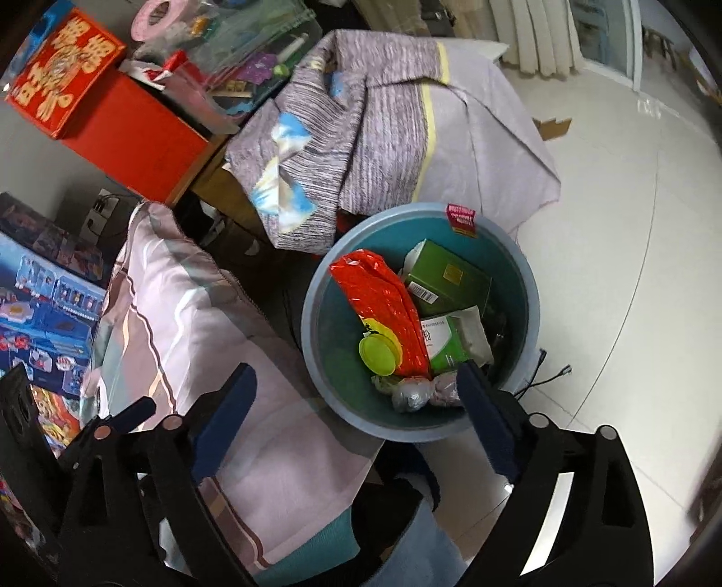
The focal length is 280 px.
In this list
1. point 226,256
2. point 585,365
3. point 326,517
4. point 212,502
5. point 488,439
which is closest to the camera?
point 488,439

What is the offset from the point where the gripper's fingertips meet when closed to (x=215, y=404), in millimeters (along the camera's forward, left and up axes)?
(-47, 50, -3)

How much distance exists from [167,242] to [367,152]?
336mm

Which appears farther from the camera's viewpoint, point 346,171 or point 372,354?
point 372,354

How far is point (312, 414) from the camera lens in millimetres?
221

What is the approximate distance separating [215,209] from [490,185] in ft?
1.959

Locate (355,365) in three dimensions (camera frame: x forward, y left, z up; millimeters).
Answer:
(340, 1, -93)

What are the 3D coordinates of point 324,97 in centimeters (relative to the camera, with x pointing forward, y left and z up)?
(28.7, 4.1, 24.4)

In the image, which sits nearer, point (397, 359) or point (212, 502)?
point (212, 502)

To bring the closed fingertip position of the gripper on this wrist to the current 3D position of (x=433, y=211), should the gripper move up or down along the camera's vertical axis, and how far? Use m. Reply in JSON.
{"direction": "up", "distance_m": 0.119}

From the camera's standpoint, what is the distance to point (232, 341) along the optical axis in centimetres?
25.7

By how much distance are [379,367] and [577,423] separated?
1.652ft

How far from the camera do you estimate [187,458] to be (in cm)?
6.1

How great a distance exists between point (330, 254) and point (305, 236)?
0.056 meters

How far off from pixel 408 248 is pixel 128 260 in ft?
1.920

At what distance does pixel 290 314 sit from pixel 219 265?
266 millimetres

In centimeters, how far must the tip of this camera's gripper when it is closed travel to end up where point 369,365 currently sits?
22.6

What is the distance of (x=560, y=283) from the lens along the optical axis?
537 millimetres

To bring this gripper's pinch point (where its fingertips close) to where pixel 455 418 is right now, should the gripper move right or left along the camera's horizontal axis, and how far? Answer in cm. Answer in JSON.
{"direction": "right", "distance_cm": 8.1}

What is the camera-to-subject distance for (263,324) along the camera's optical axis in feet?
0.976

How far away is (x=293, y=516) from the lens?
154 millimetres

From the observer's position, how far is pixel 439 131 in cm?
29.1

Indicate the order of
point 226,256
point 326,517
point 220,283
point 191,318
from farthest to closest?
1. point 226,256
2. point 220,283
3. point 191,318
4. point 326,517

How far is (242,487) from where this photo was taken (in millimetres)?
181

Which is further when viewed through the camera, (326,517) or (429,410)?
(429,410)

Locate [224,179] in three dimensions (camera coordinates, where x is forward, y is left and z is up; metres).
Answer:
(0.547, 0.304, 0.255)

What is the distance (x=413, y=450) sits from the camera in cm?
54.4
